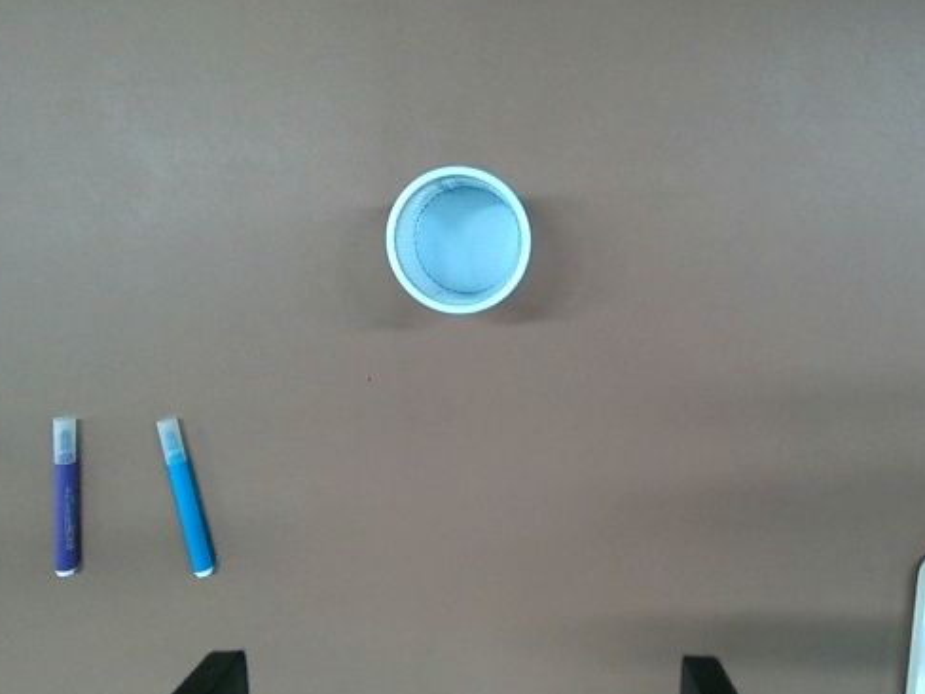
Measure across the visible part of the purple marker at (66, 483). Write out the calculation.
Real size ≈ 13.0 cm
Endpoints: (65, 417), (68, 575)
Size in the image = √((68 − 65)² + (575 − 417)²) = 158 px
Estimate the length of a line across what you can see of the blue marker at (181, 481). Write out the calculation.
Real size ≈ 13.0 cm
Endpoints: (166, 420), (205, 575)
Size in the image = √((205 − 166)² + (575 − 420)²) = 160 px
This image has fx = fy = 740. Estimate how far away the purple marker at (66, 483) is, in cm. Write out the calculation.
Distance from the camera = focal length × real size ÷ size in the image = 740 × 13.0 ÷ 158 = 60.9 cm
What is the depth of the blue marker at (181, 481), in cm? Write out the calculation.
Distance from the camera = focal length × real size ÷ size in the image = 740 × 13.0 ÷ 160 = 60.1 cm
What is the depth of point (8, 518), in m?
0.59
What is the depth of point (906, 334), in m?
0.57
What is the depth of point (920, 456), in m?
0.59
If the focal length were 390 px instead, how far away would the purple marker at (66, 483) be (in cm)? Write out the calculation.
Distance from the camera = focal length × real size ÷ size in the image = 390 × 13.0 ÷ 158 = 32.1 cm
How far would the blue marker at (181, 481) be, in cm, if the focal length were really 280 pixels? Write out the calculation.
Distance from the camera = focal length × real size ÷ size in the image = 280 × 13.0 ÷ 160 = 22.8 cm
